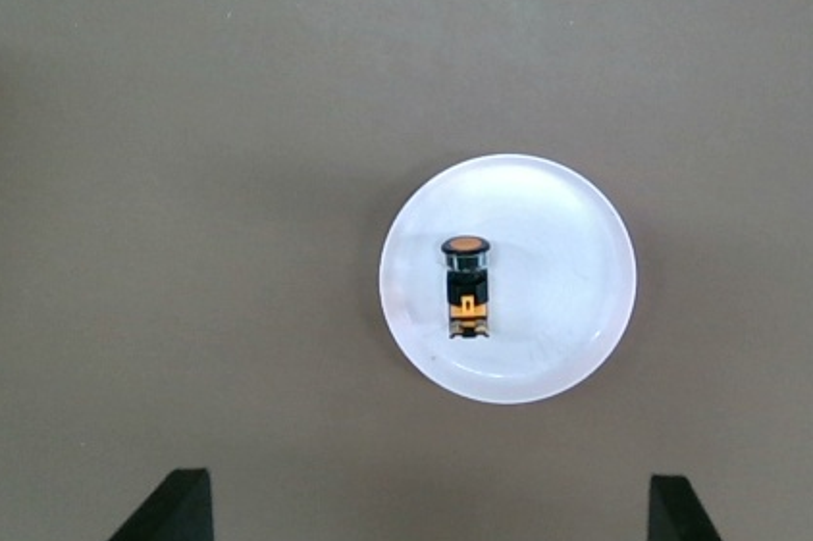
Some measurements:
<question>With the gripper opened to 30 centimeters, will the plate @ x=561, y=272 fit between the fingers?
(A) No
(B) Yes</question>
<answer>(B)</answer>
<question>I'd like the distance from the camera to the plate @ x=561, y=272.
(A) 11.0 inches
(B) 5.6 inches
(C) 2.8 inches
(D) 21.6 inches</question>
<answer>(D)</answer>
